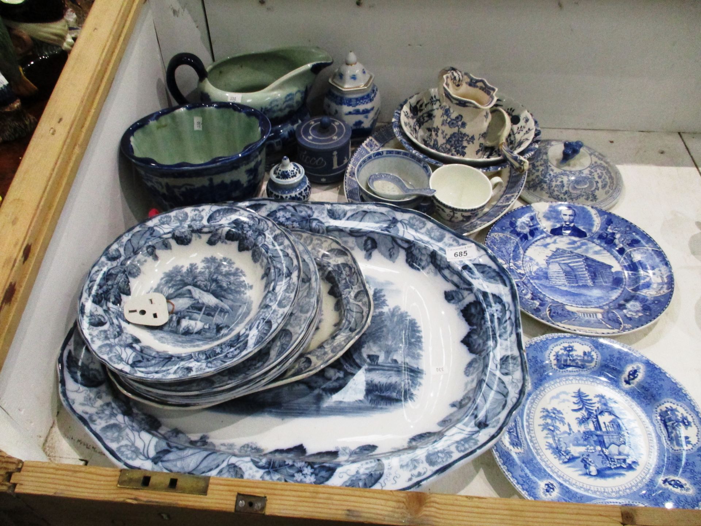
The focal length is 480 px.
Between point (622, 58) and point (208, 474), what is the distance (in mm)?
1193

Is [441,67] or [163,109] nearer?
[163,109]

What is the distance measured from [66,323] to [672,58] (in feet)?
4.35

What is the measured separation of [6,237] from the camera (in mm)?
559

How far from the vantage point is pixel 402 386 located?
70 centimetres

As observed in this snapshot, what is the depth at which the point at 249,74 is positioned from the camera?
1.13 meters

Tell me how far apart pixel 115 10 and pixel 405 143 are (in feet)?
1.96

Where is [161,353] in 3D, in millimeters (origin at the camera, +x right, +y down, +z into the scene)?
(-242, 116, 616)

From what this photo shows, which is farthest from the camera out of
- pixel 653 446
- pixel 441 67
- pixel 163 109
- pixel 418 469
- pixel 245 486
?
pixel 441 67

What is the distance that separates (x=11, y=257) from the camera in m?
0.55

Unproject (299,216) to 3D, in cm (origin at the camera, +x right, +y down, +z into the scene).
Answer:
(-9, -8, 85)

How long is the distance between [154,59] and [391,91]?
0.55 m

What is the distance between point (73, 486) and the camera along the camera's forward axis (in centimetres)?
47

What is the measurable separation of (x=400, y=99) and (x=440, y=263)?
59 centimetres

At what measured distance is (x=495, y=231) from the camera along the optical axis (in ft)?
3.22

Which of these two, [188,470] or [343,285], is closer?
[188,470]

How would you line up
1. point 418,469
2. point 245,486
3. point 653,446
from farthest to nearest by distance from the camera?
point 653,446, point 418,469, point 245,486

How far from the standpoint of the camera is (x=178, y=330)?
2.23 ft

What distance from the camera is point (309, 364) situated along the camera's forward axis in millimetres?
654

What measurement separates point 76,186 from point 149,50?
412 mm

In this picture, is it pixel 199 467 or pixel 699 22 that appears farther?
pixel 699 22

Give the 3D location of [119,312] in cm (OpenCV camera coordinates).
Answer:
(-31, 7, 65)

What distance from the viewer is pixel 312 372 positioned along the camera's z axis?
0.64m
